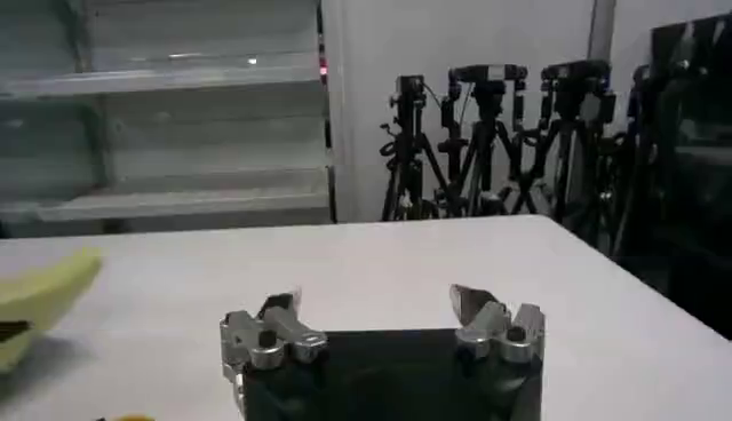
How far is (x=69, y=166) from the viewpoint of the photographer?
4.261 ft

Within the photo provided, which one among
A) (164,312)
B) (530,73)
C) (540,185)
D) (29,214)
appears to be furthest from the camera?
(530,73)

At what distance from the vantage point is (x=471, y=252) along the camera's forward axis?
549 mm

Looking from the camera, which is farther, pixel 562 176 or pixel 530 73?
pixel 530 73

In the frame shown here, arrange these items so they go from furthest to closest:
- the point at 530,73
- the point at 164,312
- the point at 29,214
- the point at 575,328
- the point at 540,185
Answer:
the point at 530,73
the point at 540,185
the point at 29,214
the point at 164,312
the point at 575,328

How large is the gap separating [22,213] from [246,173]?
2.212 ft

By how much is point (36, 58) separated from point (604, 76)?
174.1 cm

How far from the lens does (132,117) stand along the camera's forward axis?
1.427 m

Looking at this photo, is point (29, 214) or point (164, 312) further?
point (29, 214)

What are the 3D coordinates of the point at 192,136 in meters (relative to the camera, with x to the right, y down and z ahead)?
(-0.683, -0.311, 1.447)

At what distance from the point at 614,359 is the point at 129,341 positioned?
45.6 cm

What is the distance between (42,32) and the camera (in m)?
1.231

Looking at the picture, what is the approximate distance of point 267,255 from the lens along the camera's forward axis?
570 millimetres

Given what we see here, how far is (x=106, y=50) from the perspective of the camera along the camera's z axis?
1.384 meters

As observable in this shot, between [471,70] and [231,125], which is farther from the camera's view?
[231,125]

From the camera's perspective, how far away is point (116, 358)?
0.354 metres

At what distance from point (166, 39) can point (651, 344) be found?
1638 millimetres

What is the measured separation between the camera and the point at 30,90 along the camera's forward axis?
3.502 feet

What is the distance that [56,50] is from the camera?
50.37 inches

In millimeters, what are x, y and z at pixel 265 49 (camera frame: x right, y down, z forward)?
(-388, -622, 1397)

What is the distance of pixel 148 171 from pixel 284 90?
63.1cm

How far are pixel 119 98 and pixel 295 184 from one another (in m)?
0.780

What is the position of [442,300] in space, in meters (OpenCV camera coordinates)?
(0.081, 0.093, 0.428)
